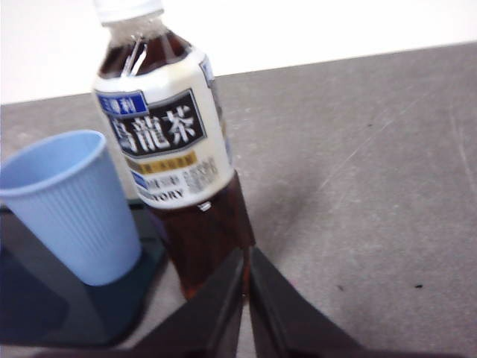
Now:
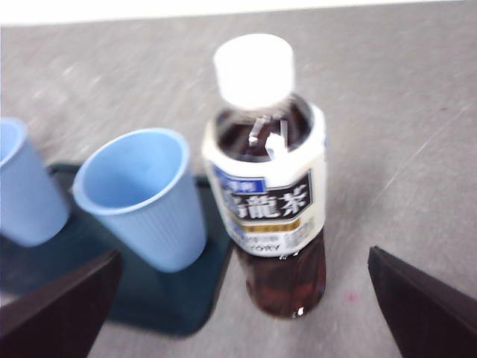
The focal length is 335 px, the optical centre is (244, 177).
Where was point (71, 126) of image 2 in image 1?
hidden
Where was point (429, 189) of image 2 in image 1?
[361, 184]
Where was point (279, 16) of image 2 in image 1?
[224, 80]
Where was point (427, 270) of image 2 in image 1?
[364, 250]
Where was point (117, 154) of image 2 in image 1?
[37, 159]
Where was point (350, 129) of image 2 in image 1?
[286, 148]
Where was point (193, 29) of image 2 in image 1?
hidden
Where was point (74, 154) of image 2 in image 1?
hidden
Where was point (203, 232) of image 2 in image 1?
[132, 241]
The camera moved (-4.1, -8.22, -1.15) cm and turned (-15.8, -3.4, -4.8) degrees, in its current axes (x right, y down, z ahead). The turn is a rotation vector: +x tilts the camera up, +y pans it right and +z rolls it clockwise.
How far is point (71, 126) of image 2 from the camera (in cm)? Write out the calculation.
Same point in image 1: hidden, so can't triangulate
Depth by eye ≈ 47.2 cm
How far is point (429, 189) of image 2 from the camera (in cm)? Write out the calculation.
Same point in image 1: (361, 184)
Lens distortion: small
Without the rotation = (361, 184) rotated by (15.8, 3.4, 4.8) degrees = (391, 100)
Parallax in y = 100 - 189 = -89 px
Pixels from centre = 100 - 177 = -77 px
Depth = (focal length × move down - pixels from centre × move ahead) / parallax = (335 × (-8.22) - (-77) × (-1.15)) / (-89) = (-2753.7 - 88.55) / (-89) = -2842.25 / (-89) = 31.9 cm
